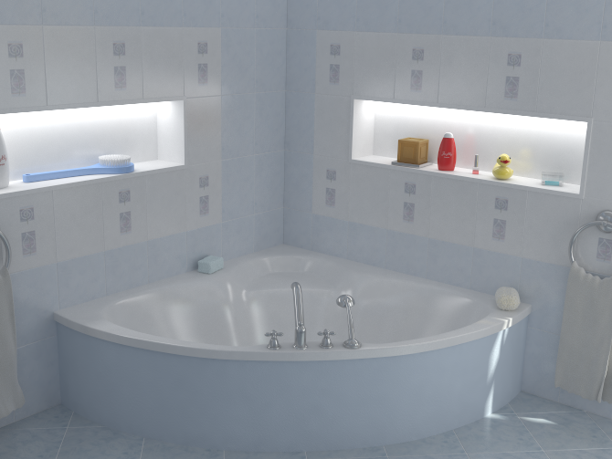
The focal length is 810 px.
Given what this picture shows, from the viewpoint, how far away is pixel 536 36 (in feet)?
11.7

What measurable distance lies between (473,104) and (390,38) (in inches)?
22.1

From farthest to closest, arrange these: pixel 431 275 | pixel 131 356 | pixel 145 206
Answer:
pixel 431 275 → pixel 145 206 → pixel 131 356

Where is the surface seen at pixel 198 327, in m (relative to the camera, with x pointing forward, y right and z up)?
(4.01, -0.53, -0.48)

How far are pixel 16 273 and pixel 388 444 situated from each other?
5.62 ft

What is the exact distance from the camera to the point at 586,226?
352 centimetres

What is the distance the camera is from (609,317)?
349cm

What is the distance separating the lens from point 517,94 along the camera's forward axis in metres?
3.66

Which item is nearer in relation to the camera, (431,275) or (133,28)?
(133,28)

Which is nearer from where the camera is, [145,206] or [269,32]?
[145,206]

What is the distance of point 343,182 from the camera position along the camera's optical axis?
4.38m

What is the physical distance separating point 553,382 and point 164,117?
2283mm

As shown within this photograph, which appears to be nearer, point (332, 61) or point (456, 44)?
point (456, 44)

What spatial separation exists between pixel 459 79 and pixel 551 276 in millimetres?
1021

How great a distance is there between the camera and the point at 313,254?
4.55 meters

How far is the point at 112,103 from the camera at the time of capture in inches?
143

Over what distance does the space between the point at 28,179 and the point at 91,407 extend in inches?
40.3

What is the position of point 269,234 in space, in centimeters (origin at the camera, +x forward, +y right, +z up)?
(463, -21, -3)

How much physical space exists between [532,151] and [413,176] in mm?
595

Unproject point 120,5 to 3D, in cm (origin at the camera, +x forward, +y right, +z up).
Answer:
(357, -81, 98)

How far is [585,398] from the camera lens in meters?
3.63

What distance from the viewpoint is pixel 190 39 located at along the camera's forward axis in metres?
3.92

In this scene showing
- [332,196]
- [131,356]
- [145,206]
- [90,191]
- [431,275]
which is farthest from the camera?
[332,196]
